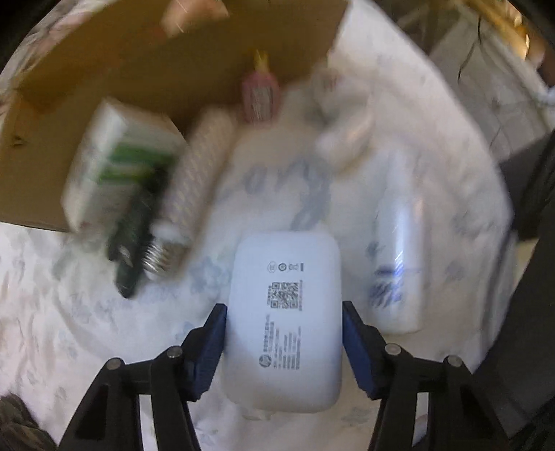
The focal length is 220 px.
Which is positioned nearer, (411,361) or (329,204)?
(411,361)

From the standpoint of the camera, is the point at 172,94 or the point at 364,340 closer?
the point at 364,340

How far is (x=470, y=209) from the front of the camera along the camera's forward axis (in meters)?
0.16

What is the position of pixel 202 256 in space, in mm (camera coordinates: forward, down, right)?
(142, 20, -50)

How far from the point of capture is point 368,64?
188 mm

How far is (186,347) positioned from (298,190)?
12.0cm

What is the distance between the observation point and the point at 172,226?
12.7cm

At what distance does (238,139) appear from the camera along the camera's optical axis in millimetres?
163

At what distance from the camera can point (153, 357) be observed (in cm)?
12.2

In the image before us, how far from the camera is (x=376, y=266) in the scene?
0.14 metres

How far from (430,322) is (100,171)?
0.25m

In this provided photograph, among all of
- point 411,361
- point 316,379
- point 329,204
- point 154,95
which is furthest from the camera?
point 329,204

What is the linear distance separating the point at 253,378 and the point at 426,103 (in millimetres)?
296

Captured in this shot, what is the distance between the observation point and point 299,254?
117mm

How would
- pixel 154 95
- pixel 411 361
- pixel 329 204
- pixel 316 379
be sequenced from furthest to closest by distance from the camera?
pixel 329 204, pixel 154 95, pixel 316 379, pixel 411 361

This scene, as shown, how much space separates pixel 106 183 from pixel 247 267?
3.85 inches

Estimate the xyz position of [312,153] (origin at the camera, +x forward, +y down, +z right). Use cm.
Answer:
(16.3, -5.5, 2.6)

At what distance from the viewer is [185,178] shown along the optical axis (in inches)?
5.25

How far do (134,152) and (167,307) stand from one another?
0.10 meters

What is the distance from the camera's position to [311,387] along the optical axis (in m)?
0.08

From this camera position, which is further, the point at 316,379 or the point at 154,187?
the point at 154,187

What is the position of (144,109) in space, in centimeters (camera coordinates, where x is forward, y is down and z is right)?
(10.7, -7.4, -8.2)

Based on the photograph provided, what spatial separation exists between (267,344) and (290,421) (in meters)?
0.09
